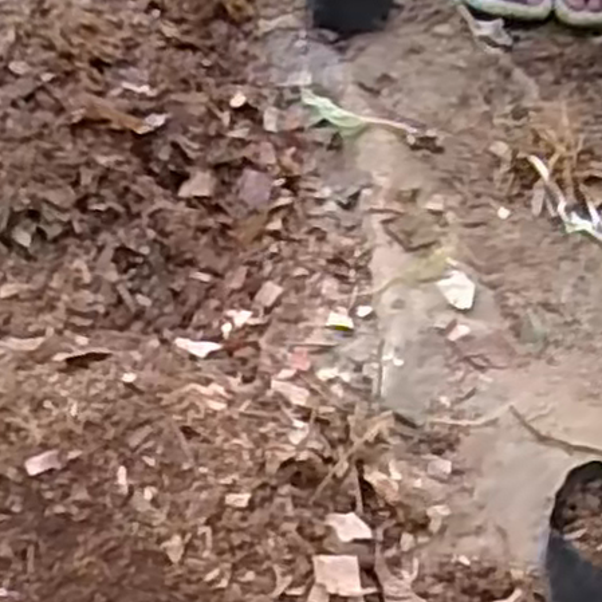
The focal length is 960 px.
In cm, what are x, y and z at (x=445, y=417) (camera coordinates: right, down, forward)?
(13.0, 10.5, 86.3)

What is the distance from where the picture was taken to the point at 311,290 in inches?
37.71

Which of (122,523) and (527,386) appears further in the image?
(527,386)

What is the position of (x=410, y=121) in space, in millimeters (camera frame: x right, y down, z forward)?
(129, -211, 1160)

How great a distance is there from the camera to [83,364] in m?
0.827

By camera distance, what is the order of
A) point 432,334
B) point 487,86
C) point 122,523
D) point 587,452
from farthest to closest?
point 487,86, point 432,334, point 587,452, point 122,523

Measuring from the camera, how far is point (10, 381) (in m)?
0.798

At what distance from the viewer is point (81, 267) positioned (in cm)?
96.5

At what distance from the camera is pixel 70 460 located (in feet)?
2.321

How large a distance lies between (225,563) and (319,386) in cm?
21.7

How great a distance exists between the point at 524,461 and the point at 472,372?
10.3 cm

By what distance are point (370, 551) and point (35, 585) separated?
0.261 m

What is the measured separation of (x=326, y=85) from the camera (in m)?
1.201

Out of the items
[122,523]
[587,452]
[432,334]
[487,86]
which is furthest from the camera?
[487,86]

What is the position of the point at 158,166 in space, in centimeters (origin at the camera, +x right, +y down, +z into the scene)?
(-15.0, -14.0, 101.4)

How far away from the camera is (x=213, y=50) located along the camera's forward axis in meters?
1.245

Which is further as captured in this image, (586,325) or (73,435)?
(586,325)

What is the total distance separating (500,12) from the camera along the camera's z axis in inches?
51.84

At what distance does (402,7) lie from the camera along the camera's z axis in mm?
1318

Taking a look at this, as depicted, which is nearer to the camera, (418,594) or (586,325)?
(418,594)

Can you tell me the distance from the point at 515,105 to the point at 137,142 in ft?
1.501

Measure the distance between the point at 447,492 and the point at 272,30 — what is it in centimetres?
73.0

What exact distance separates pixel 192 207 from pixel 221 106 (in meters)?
0.167
